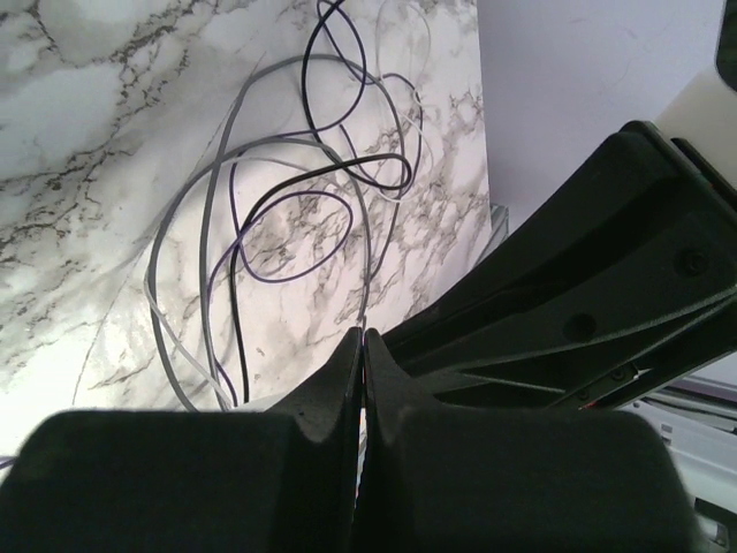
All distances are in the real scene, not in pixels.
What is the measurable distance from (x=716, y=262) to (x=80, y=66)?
0.692 ft

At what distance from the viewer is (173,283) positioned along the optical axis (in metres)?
0.205

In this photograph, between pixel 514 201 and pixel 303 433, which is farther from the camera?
pixel 514 201

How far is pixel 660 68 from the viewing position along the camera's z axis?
1.617 ft

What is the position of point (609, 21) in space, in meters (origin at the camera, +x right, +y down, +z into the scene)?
(0.264, -0.281, 0.489)

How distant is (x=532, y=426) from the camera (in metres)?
0.033

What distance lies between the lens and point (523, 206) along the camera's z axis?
67.2 cm

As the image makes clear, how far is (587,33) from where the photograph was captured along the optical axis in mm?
504

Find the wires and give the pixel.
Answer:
[288,219]

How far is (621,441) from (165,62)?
0.695ft

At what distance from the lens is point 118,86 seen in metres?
0.172

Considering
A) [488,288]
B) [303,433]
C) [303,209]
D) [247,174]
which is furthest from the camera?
[303,209]

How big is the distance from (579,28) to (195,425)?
1.999 feet

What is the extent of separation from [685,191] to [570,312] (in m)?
0.045

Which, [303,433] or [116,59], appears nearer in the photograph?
[303,433]

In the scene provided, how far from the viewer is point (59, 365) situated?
6.61 inches

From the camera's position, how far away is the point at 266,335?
0.862ft

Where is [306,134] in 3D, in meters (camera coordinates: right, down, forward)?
(-0.037, -0.086, 0.268)
